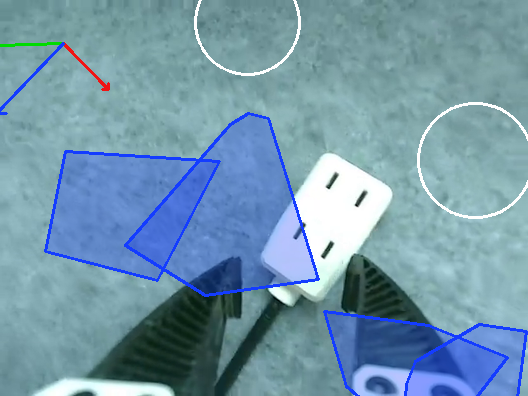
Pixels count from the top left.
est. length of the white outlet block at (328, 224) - 5.6 cm
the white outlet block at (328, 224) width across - 2.8 cm
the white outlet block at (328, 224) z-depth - 13.1 cm
